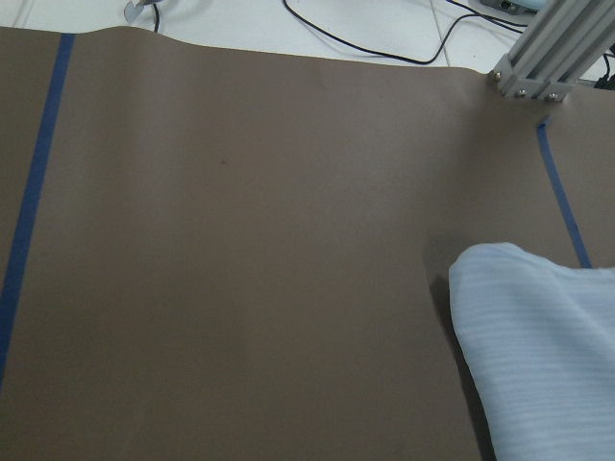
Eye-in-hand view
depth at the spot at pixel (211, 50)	37.1 centimeters
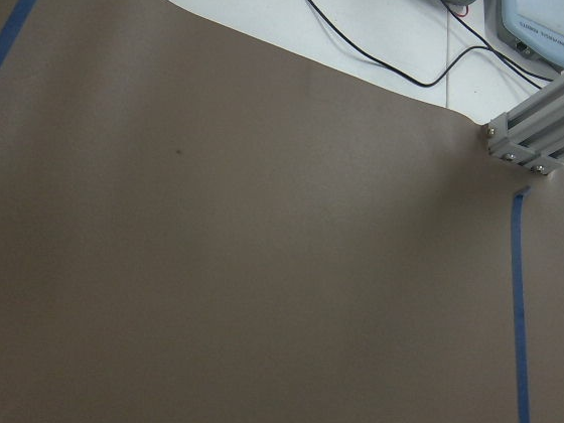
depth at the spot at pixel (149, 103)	31.2 centimeters
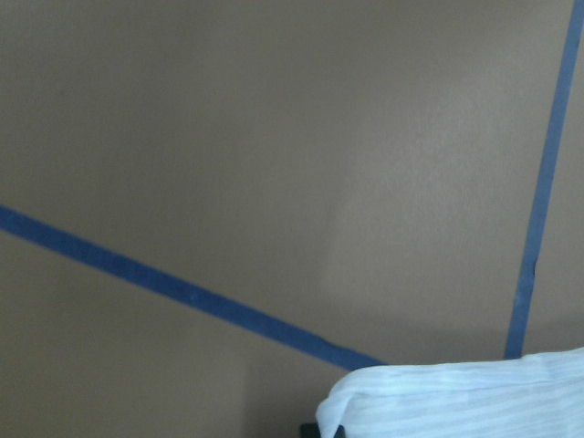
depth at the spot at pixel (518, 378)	21.0 centimeters
